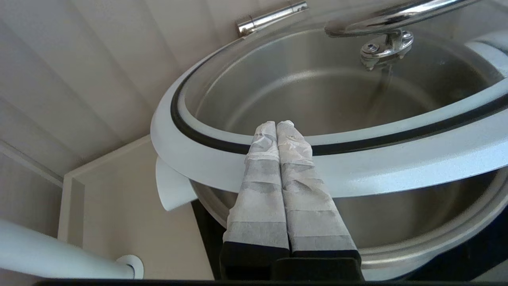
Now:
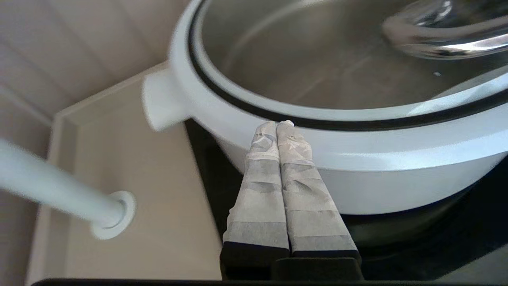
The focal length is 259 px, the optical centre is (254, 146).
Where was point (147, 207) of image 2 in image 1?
[154, 271]
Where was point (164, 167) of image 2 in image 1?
[169, 231]
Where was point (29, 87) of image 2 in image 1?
[43, 153]
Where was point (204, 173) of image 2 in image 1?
[206, 239]
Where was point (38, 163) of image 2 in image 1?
[63, 247]
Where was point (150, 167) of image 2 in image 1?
[156, 230]
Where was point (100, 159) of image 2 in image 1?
[108, 220]
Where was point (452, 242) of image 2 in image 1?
out of view
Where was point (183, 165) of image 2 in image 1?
[187, 229]
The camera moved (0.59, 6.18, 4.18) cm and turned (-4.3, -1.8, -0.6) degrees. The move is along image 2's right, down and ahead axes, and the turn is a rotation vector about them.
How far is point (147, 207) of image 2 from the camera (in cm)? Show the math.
Same point in image 1: (154, 271)
Lens distortion: small
Corrected for the turn = (154, 271) rotated by (4.3, 1.8, 0.6) degrees = (165, 246)
Disparity in y = 246 - 207 = 39 px
Pixels from centre = 246 - 146 = 100 px
Depth = (focal length * move down - pixels from centre * move ahead) / disparity = (259 * 6.18 - 100 * 4.18) / 39 = (1600.62 - 418) / 39 = 1182.62 / 39 = 30.3 cm
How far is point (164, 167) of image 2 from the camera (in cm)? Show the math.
Same point in image 1: (169, 231)
Lens distortion: small
Corrected for the turn = (169, 231) rotated by (4.3, 1.8, 0.6) degrees = (179, 208)
Disparity in y = 208 - 167 = 41 px
Pixels from centre = 208 - 146 = 62 px
Depth = (focal length * move down - pixels from centre * move ahead) / disparity = (259 * 6.18 - 62 * 4.18) / 41 = (1600.62 - 259.16) / 41 = 1341.46 / 41 = 32.7 cm
